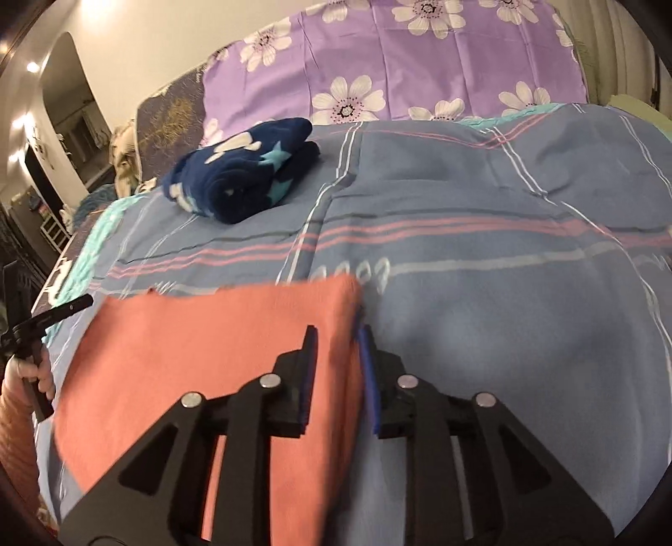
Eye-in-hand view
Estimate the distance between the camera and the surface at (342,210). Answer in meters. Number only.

0.257

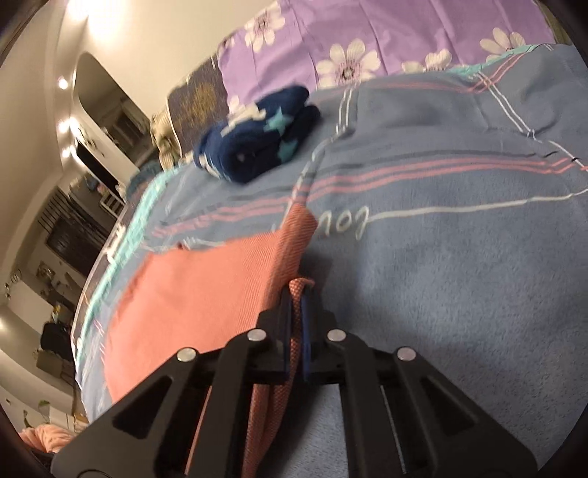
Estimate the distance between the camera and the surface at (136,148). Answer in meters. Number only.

3.054

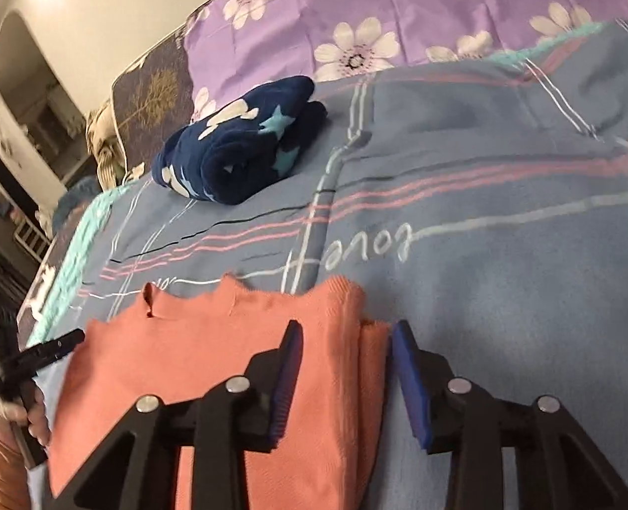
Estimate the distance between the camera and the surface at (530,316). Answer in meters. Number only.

0.115

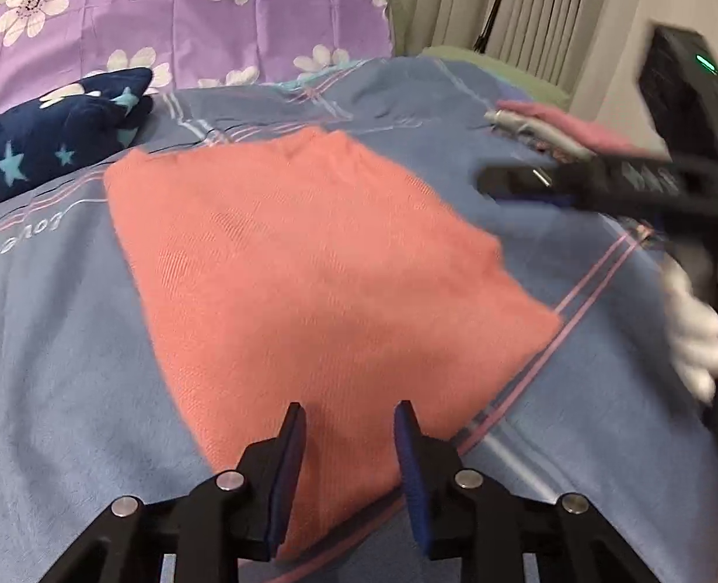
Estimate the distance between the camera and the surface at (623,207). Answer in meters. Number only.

0.114

